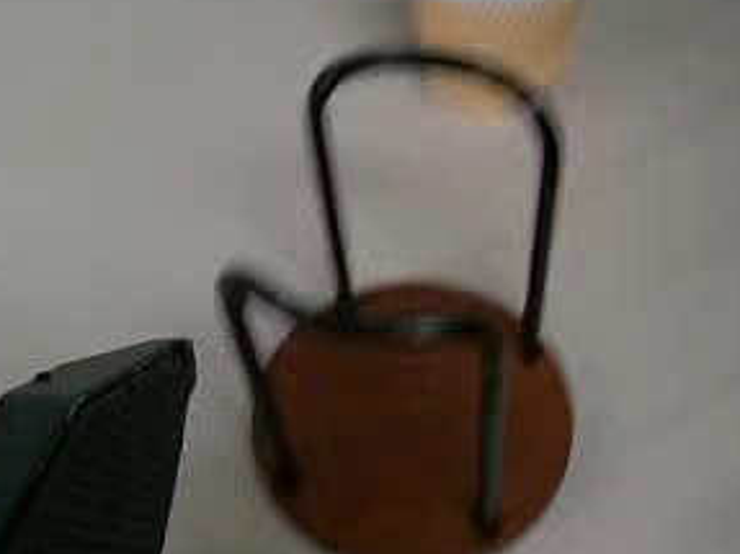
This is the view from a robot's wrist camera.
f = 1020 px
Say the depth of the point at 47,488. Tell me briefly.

The camera is 70 millimetres from the point at 47,488.

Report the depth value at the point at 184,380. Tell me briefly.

It's about 102 millimetres away.

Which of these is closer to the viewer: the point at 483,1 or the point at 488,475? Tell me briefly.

The point at 488,475 is closer.

